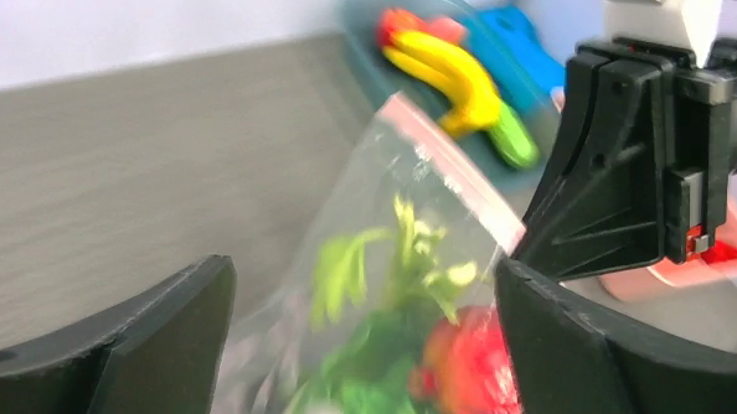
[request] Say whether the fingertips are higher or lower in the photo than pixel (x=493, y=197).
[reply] Lower.
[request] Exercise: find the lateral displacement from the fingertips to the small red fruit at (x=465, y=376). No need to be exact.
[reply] 5 cm to the right.
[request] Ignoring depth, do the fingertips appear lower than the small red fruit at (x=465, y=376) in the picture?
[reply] No.
